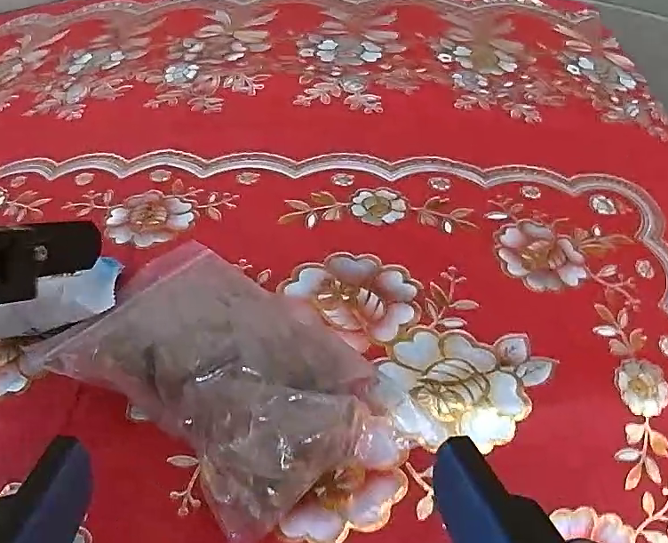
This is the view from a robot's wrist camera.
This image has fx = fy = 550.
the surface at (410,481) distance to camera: 18.4 centimeters
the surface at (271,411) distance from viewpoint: 16.1 centimeters
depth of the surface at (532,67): 37.1 centimeters
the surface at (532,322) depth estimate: 22.8 centimeters
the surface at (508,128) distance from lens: 31.8 centimeters
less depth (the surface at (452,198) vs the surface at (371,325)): the surface at (371,325)
